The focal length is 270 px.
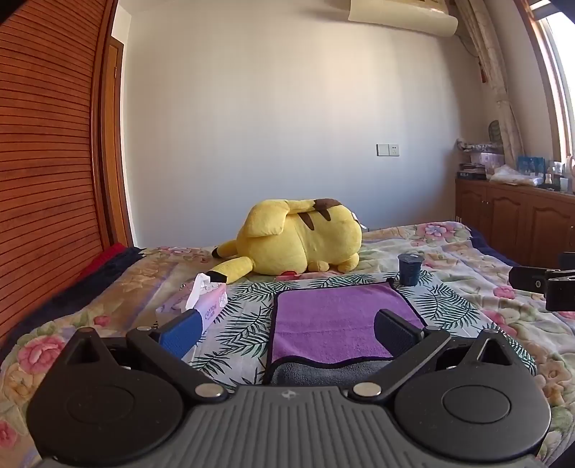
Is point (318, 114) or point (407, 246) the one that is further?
point (318, 114)

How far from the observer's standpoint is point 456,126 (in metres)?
1.62

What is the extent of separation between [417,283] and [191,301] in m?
0.52

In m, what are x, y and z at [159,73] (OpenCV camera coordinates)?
(-0.964, -1.292, 1.485)

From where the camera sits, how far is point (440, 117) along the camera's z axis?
1613mm

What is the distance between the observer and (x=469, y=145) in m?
1.54

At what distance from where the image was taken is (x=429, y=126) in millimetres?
1638

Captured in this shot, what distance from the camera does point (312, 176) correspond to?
174.6 centimetres

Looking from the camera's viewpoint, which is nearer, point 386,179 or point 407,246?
point 407,246

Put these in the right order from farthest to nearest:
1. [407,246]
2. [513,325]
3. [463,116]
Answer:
[463,116]
[407,246]
[513,325]

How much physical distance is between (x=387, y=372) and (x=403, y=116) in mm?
2002

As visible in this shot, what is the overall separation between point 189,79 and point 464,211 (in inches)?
87.41

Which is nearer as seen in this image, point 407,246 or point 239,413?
point 239,413

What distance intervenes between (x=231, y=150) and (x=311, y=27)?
111.3cm

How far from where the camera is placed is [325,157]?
171.1 cm

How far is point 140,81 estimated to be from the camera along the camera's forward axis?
1.49 m

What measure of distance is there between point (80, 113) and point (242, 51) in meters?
1.32

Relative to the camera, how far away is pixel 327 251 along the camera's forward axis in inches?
31.17

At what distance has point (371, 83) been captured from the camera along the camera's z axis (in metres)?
1.56

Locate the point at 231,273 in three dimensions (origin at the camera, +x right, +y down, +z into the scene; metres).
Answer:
(-0.157, 0.065, 0.711)

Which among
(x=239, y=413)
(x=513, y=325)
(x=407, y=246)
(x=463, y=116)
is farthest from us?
(x=463, y=116)

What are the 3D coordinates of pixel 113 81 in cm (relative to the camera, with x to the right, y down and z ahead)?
(-130.8, -124.1, 135.3)

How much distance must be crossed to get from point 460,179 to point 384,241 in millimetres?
1218
